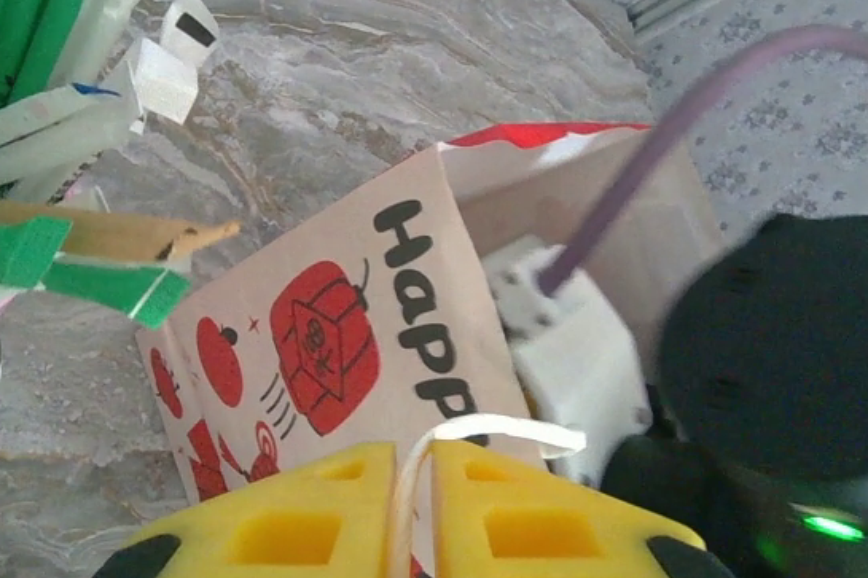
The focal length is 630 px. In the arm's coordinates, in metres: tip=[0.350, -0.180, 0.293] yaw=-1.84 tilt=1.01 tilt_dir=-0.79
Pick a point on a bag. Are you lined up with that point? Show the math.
Bag: at (355, 330)
Going straight down, the gripper lands at: (59, 483)
Offset right in the picture ≈ 0.041 m
Offset up in the picture ≈ 0.043 m
Picture right, in the arm's axes = (cos(yaw), sin(yaw)) = (cos(-1.84), sin(-1.84)) = (-0.266, -0.964)
Picture up, in the arm's axes = (-sin(yaw), cos(yaw)) = (0.964, -0.266)
Move = offset right * picture right + offset up * picture up = 0.041 * (-0.266, -0.964) + 0.043 * (0.964, -0.266) = (0.031, -0.051) m
Target = tip + move = (0.350, -0.180) + (0.031, -0.051) = (0.381, -0.231) m
Length of the move = sqrt(0.031^2 + (-0.051)^2) = 0.060 m
Lined up (within 0.02 m)? 0.060 >= 0.02, so no
